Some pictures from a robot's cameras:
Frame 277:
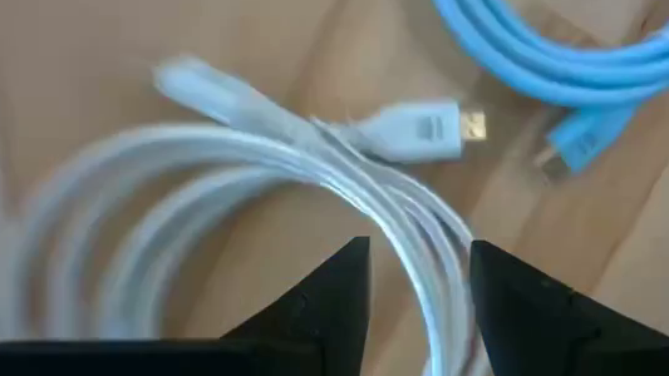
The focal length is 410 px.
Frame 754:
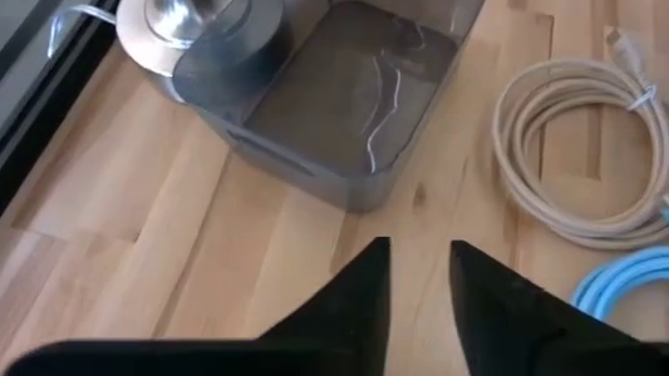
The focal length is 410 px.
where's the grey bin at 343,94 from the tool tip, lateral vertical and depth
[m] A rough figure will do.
Left 0.04 m, up 0.01 m, forward 0.23 m
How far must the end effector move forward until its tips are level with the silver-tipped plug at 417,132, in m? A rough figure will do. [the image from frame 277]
0.04 m
